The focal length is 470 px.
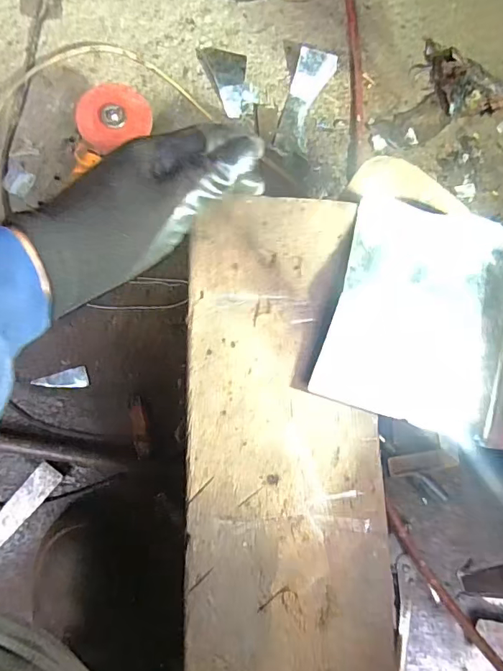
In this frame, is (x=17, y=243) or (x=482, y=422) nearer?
(x=17, y=243)

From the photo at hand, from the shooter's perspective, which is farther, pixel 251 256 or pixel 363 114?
pixel 363 114

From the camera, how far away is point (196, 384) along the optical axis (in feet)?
1.146

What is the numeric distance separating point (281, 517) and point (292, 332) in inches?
5.51

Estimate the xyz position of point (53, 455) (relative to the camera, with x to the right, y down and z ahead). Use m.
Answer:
(-0.241, 0.145, 0.572)

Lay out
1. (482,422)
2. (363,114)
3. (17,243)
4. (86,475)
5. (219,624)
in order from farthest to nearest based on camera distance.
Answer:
(363,114)
(86,475)
(482,422)
(219,624)
(17,243)

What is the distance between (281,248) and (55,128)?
0.453m

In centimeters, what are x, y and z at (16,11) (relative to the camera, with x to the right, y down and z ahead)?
(-32.6, -45.0, 65.3)

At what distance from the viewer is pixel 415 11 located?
2.402ft

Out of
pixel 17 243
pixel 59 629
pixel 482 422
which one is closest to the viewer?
pixel 17 243

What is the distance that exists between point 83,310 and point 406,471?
0.484 m

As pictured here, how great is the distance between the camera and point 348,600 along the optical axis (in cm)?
35.5

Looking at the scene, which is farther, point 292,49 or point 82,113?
point 292,49

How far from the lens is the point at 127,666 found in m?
0.532

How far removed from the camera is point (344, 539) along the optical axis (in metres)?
0.359

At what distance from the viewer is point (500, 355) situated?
1.260 feet

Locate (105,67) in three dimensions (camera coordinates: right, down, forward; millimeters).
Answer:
(-205, -377, 664)

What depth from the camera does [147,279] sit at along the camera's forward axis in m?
0.637

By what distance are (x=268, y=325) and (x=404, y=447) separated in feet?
1.308

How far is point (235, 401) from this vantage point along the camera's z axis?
1.160 ft

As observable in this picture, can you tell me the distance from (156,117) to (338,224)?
42.4 cm

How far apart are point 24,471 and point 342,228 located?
0.494 metres

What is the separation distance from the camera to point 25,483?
22.93 inches
